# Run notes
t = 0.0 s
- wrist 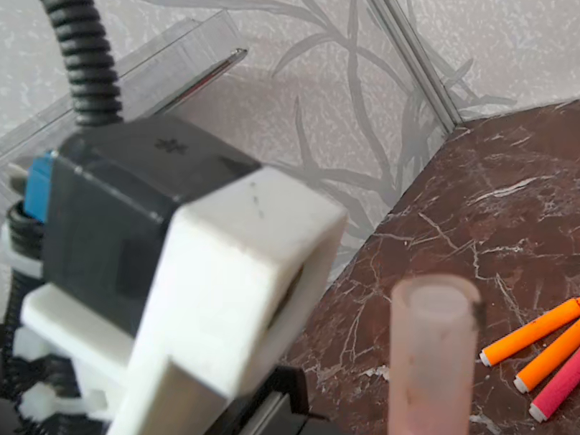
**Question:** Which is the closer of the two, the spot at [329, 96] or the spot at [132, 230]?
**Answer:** The spot at [132, 230]

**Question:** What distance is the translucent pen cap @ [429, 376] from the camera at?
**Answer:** 0.079 m

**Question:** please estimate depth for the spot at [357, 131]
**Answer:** 0.837 m

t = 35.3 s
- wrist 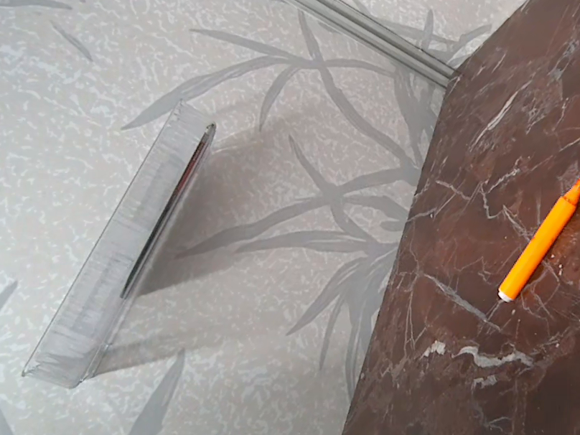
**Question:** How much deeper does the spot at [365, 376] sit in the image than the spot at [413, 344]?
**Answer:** 0.114 m

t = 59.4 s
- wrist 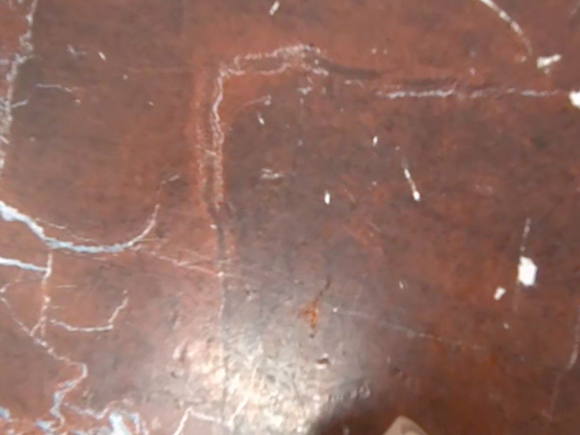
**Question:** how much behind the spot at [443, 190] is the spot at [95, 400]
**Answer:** 0.027 m

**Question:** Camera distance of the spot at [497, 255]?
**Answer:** 0.093 m

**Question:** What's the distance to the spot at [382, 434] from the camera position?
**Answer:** 0.099 m

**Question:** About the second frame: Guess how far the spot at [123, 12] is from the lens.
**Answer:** 0.817 m

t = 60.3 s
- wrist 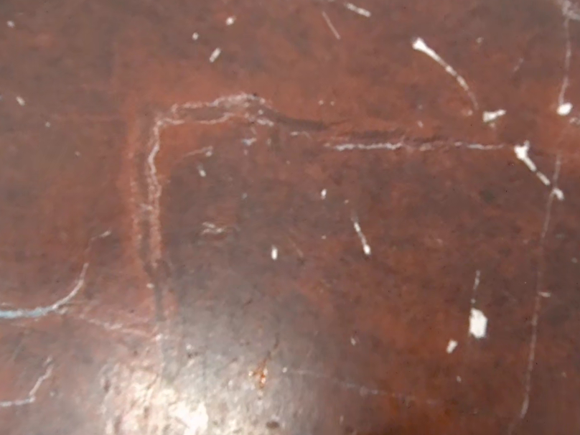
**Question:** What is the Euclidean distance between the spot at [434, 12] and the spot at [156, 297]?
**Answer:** 0.081 m

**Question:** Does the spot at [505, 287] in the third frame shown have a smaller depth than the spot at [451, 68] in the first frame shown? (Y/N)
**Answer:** Y

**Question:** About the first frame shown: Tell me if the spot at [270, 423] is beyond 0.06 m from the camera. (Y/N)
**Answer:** Y

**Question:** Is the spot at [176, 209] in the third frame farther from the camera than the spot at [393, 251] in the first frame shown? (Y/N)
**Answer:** N

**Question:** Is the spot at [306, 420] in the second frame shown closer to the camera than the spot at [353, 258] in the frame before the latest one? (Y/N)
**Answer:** N

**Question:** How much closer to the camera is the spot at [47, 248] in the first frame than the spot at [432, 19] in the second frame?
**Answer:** 0.696 m

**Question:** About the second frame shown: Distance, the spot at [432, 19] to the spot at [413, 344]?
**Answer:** 0.523 m

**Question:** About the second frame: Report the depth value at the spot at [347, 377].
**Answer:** 0.769 m

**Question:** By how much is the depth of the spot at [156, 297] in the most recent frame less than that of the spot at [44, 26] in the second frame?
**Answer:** 0.683 m

